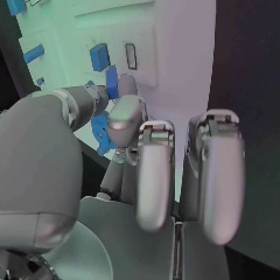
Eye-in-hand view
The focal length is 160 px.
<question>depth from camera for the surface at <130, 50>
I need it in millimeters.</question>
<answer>It's about 149 mm away.</answer>
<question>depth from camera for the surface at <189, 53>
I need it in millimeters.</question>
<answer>It's about 130 mm away.</answer>
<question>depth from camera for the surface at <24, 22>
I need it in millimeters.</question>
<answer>It's about 223 mm away.</answer>
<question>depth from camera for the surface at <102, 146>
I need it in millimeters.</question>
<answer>It's about 259 mm away.</answer>
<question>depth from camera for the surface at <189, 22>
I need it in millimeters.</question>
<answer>It's about 115 mm away.</answer>
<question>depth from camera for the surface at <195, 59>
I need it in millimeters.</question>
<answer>It's about 131 mm away.</answer>
